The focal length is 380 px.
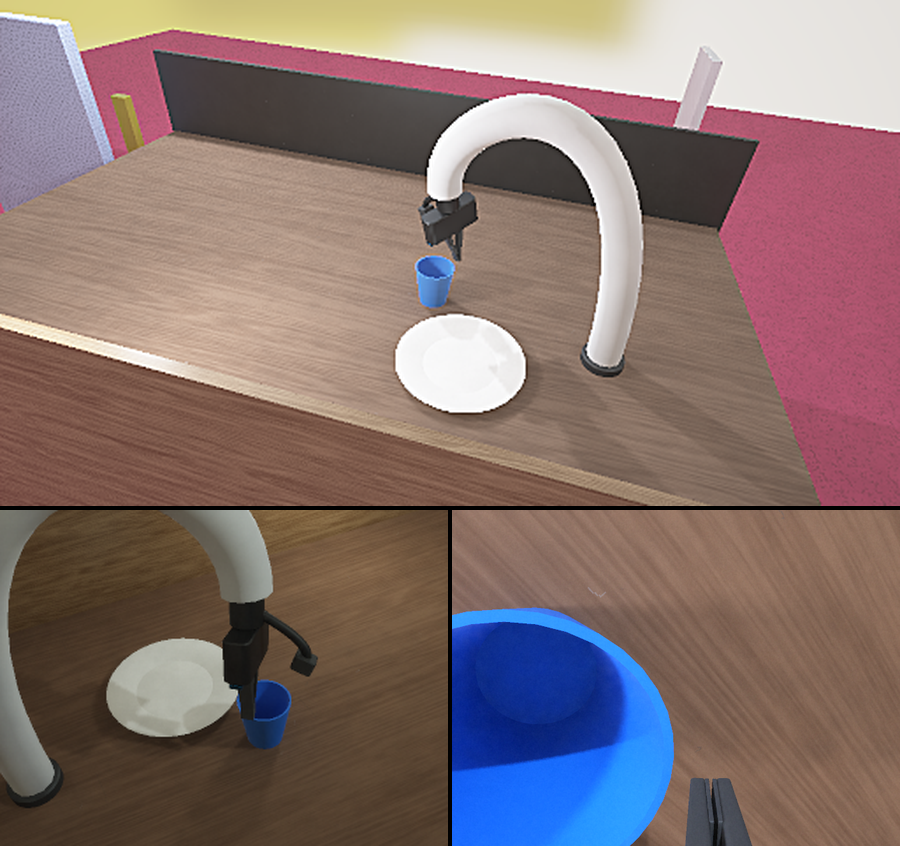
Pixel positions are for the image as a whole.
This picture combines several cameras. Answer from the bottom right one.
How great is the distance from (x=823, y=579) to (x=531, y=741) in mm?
182

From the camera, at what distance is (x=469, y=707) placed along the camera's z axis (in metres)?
0.167

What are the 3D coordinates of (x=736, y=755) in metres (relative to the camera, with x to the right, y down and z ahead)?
(0.039, 0.049, 0.240)

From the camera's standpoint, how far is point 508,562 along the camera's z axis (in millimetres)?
170

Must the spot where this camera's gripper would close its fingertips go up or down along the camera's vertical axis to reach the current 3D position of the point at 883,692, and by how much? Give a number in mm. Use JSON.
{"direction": "up", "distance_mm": 27}

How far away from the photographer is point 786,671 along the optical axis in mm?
230

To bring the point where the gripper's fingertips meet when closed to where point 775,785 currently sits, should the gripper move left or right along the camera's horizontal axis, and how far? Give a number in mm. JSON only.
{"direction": "right", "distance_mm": 59}

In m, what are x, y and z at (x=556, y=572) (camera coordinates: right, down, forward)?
(-0.056, -0.050, 0.177)

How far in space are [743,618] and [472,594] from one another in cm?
13.6

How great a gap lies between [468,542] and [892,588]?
0.234m

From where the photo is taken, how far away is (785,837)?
0.276 meters

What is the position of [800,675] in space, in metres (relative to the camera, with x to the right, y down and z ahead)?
(0.078, -0.002, 0.234)

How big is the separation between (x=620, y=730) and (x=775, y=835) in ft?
0.586

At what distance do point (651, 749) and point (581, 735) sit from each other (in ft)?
0.214

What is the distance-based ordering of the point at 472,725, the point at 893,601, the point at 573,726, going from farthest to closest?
the point at 893,601
the point at 573,726
the point at 472,725

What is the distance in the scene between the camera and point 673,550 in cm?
18.8

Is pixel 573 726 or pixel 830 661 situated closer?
pixel 573 726

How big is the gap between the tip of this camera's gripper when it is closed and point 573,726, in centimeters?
10.0

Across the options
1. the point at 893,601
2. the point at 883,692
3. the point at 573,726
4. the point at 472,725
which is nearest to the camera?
the point at 472,725

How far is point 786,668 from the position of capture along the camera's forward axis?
229mm

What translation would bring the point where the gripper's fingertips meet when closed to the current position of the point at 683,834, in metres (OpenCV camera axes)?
(-0.004, 0.067, 0.139)

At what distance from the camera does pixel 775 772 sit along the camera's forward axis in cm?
25.4

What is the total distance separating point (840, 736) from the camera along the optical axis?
25.9 centimetres

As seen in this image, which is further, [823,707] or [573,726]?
[823,707]

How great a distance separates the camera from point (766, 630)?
0.217 metres

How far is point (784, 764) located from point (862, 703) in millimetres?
67
